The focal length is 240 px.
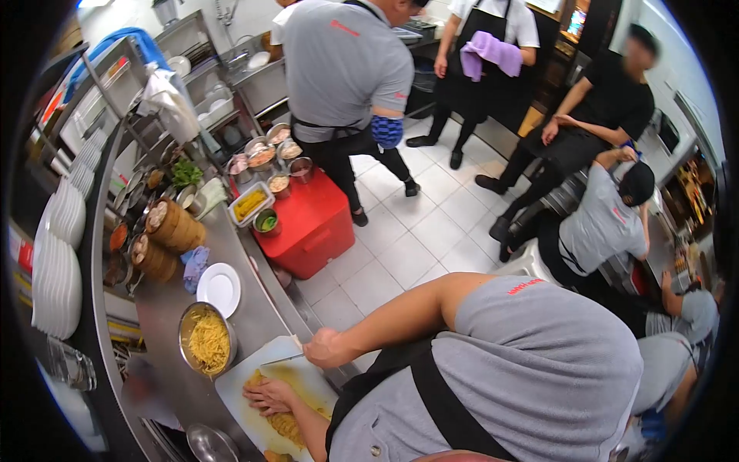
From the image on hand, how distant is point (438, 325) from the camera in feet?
1.007

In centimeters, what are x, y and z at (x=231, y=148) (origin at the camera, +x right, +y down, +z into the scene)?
(-142.3, -72.2, 200.6)

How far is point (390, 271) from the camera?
152.7 cm

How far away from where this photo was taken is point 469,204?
67.17 inches

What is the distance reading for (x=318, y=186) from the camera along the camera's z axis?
119.9 cm

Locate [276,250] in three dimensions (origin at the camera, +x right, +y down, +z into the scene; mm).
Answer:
(-431, 134, 993)

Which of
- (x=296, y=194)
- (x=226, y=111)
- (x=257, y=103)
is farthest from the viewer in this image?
(x=257, y=103)

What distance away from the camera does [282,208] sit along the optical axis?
1.167 meters

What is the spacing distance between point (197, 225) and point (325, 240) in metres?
0.659

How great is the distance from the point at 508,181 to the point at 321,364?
1768 mm

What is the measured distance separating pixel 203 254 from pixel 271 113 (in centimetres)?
168.5

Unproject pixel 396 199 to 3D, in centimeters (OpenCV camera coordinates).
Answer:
(17.9, -15.0, 175.4)

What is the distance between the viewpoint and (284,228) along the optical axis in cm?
107.9

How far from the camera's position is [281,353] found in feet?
1.781

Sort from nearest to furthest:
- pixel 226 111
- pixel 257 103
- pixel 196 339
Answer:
pixel 196 339 → pixel 226 111 → pixel 257 103

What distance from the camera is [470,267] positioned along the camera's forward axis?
4.937 feet

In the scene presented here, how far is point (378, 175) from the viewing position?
1803mm

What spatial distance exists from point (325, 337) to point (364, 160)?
1.808 m

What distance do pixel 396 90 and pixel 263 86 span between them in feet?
5.644

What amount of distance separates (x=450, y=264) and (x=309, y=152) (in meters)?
1.138

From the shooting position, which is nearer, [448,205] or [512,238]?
[512,238]

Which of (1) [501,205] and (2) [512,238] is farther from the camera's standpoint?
(1) [501,205]

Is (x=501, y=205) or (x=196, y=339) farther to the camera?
(x=501, y=205)
